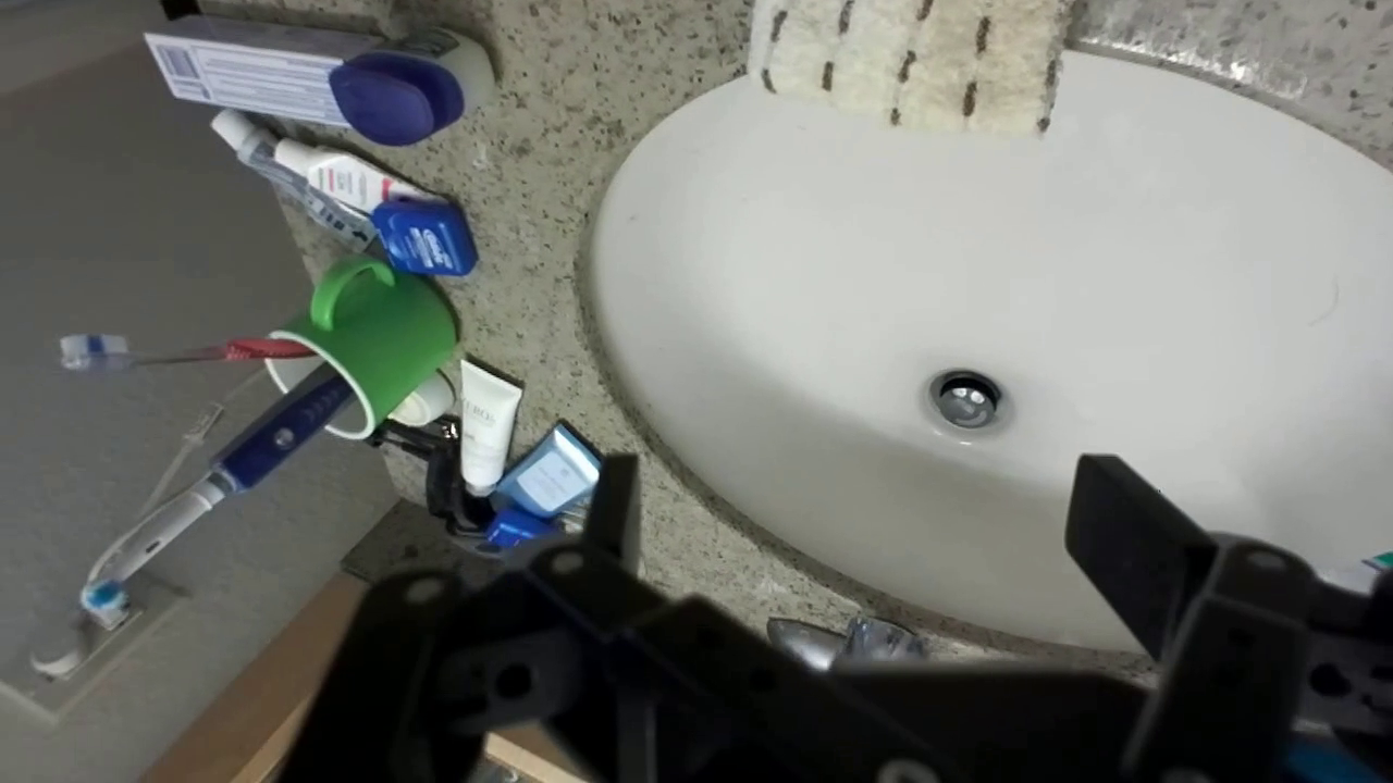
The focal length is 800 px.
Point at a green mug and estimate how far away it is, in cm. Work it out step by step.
Location: (374, 327)
Opposite edges: (312, 298), (412, 389)
Apparent size = sqrt((412 - 312)^2 + (389 - 298)^2) = 135 px
Physical size ≈ 8.0 cm
Distance from the camera = focal length * physical size / apparent size = 800 * 8.0 / 135 = 47.4 cm
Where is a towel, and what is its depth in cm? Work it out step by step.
Location: (926, 63)
Opposite edges: (749, 67), (1059, 67)
Apparent size = 1059 - 749 = 310 px
Physical size ≈ 10.2 cm
Distance from the camera = focal length * physical size / apparent size = 800 * 10.2 / 310 = 26.3 cm
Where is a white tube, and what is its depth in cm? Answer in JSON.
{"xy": [491, 398], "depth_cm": 53.9}
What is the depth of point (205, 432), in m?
0.783
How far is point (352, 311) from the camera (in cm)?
46.4
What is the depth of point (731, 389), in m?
0.490
